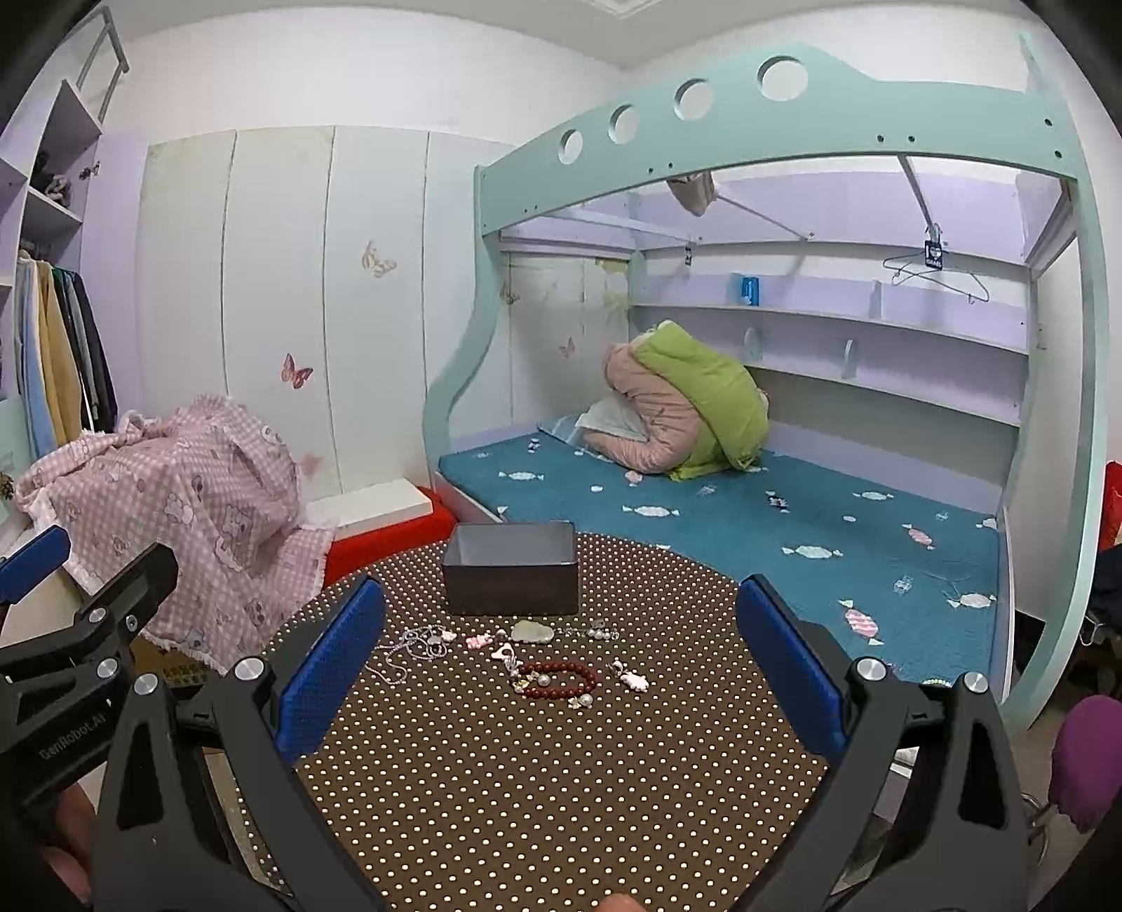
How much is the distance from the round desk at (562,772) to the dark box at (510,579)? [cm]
roughly 21.2 centimeters
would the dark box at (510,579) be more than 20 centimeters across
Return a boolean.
false
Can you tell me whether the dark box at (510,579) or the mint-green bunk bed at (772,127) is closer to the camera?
the dark box
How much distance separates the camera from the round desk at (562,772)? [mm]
roughly 261 millimeters
